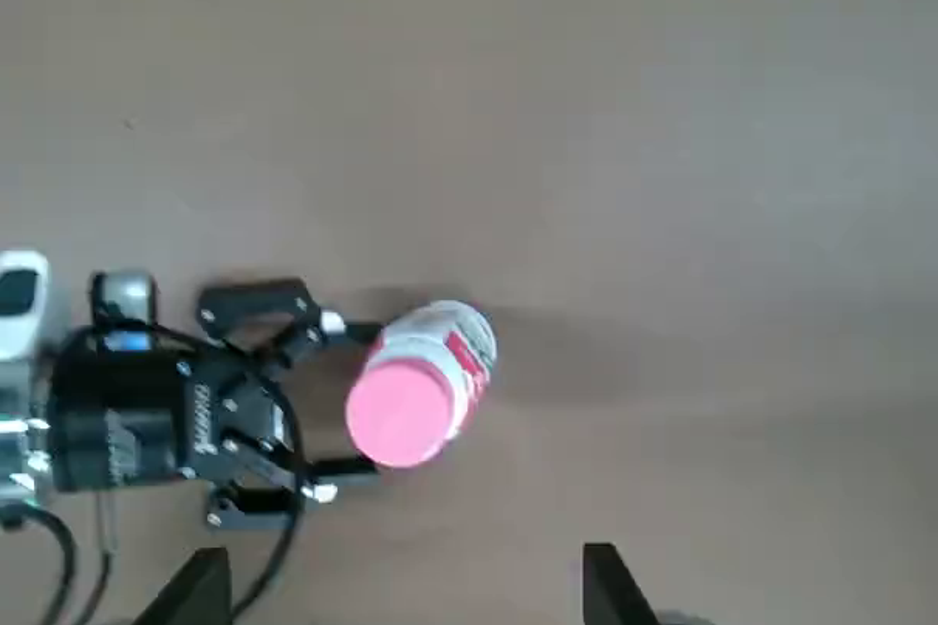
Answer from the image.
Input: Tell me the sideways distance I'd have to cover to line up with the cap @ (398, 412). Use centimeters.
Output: Left: 0.9cm.
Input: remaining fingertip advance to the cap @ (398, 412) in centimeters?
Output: ~6.6cm.
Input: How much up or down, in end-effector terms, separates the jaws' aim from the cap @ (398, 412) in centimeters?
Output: Up: 2.1cm.
